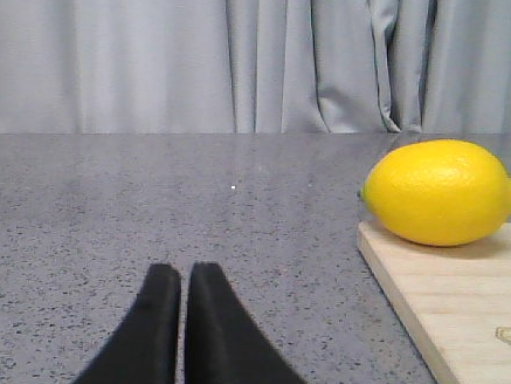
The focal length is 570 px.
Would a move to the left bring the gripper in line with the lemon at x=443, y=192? No.
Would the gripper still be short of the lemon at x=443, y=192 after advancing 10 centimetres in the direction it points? Yes.
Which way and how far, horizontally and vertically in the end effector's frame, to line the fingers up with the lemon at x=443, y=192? 15.3 centimetres right and 7.5 centimetres down.
